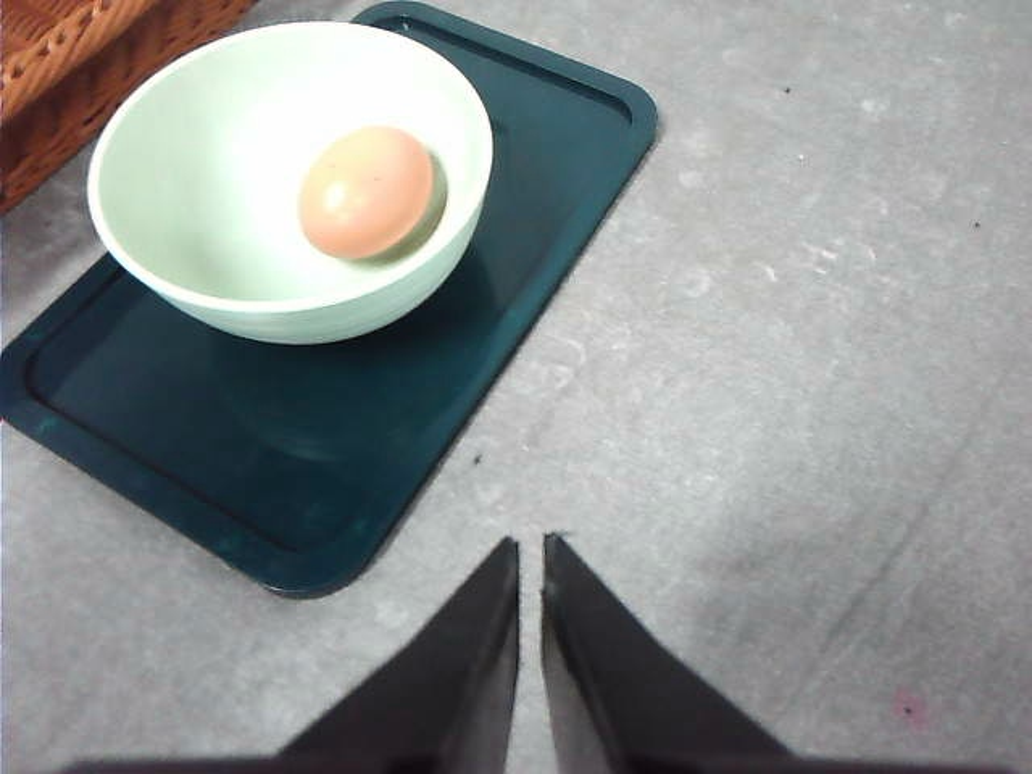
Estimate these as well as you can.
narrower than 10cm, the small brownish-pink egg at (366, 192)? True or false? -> true
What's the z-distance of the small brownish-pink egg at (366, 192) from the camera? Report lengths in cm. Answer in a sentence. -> I'd say 26.3cm.
